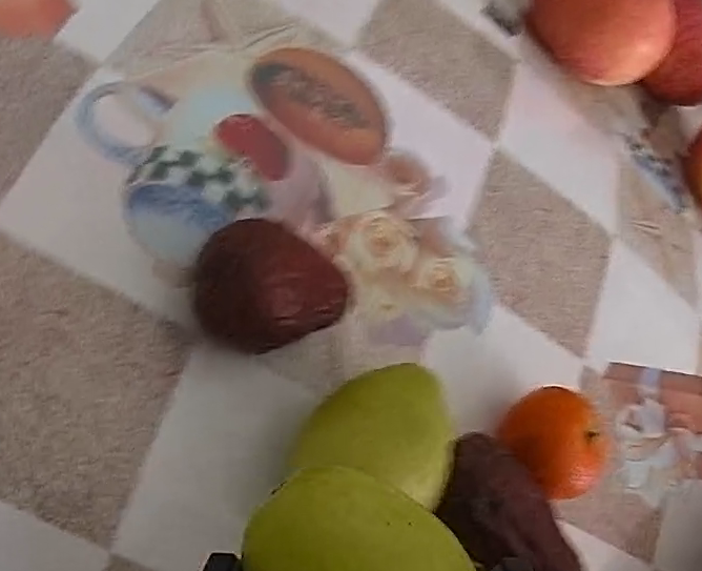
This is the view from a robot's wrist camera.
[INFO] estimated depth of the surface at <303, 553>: 3.8 in
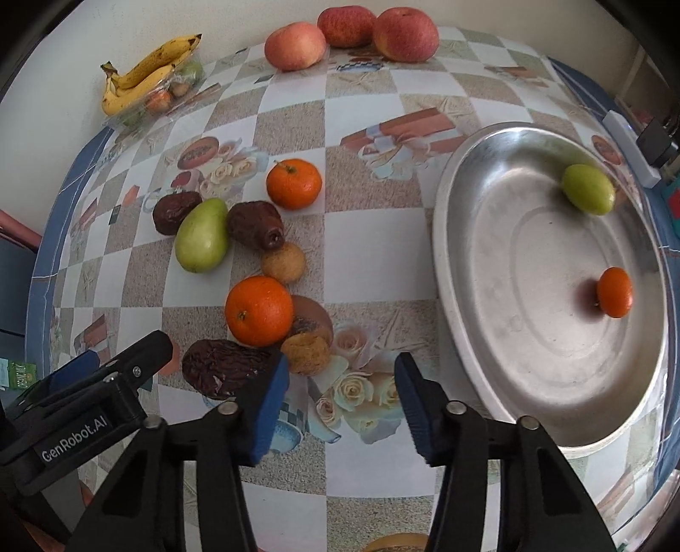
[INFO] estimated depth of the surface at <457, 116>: 6.5 in
